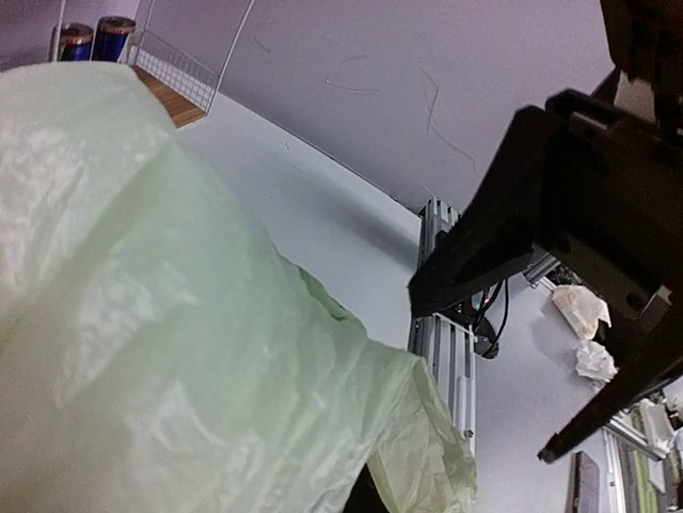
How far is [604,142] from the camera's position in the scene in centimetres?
9.2

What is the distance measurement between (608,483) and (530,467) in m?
0.287

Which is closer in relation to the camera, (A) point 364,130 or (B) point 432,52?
(B) point 432,52

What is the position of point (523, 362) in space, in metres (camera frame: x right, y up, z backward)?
(0.332, -0.193, -0.549)

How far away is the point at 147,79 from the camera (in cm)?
52.7

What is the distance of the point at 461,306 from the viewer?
0.533m

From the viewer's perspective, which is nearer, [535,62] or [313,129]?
[535,62]

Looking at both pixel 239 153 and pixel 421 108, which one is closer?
pixel 239 153

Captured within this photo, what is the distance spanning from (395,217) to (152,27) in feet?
2.092

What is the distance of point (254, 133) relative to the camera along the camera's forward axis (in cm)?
59.3

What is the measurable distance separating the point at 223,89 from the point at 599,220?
0.707 meters

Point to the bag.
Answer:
(160, 321)

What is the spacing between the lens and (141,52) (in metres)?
0.580

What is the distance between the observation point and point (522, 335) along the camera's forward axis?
600mm

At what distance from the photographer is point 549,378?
1.840 ft

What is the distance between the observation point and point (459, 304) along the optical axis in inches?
20.78

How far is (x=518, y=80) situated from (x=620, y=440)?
31.35 inches

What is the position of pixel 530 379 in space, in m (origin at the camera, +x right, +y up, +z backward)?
(0.339, -0.219, -0.529)
